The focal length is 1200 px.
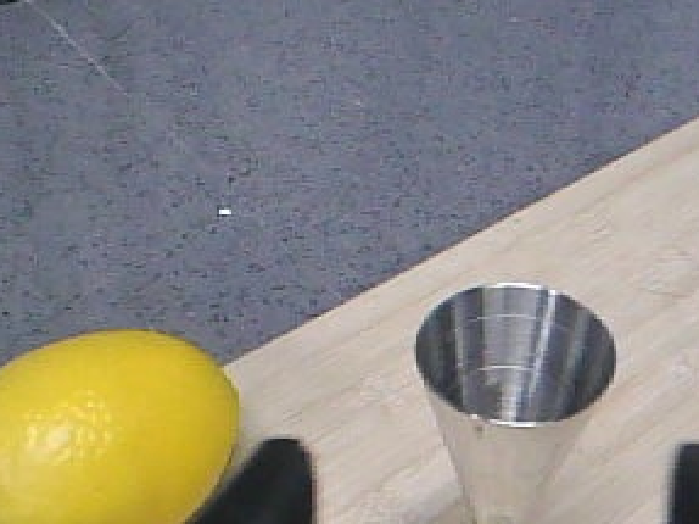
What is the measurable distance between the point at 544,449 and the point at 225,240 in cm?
27.5

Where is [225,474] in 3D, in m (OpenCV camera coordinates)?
(-0.039, 0.067, 0.396)

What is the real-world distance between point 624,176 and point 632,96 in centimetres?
10.2

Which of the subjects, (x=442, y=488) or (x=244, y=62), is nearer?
(x=442, y=488)

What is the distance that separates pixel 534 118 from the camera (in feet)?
1.954

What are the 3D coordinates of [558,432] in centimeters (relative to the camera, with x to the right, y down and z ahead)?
(4.6, 3.8, 26.6)

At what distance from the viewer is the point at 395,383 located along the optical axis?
16.92 inches

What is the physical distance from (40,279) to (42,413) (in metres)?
0.176

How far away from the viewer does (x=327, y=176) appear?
0.558 meters

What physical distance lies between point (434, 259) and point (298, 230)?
7.3 cm

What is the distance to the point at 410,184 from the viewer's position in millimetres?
553

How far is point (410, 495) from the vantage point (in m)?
0.393

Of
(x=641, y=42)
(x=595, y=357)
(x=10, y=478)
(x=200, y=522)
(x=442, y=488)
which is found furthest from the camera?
(x=641, y=42)

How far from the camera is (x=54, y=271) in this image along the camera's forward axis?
0.508 m

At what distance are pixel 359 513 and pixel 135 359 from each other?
87 millimetres

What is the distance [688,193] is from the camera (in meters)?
0.514

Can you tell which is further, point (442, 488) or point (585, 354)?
point (442, 488)

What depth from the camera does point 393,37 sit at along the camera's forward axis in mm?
658

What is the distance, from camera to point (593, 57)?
642mm

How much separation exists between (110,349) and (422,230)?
197 millimetres

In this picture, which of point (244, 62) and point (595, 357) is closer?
point (595, 357)

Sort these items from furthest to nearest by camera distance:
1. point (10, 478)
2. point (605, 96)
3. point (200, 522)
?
point (605, 96) > point (10, 478) > point (200, 522)

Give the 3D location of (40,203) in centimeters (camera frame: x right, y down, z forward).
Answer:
(-13.3, -2.6, 54.4)
